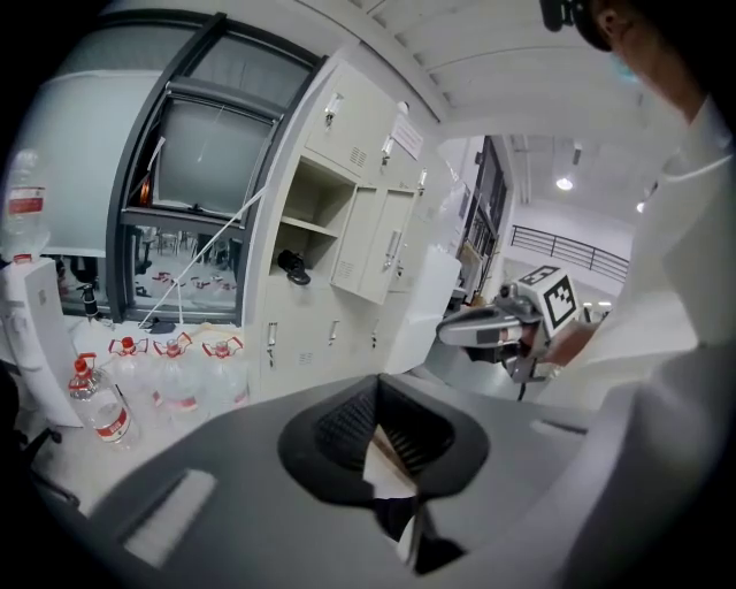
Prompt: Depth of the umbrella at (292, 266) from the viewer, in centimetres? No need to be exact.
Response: 63 cm.

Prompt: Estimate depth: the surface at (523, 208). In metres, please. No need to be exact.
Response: 4.16 m.

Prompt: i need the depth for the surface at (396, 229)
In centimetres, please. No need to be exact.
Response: 58 cm.

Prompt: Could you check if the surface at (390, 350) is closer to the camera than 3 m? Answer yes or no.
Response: Yes.

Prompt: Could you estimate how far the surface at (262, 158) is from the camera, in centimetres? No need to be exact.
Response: 86 cm.

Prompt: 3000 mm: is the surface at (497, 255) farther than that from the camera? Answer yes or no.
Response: Yes.

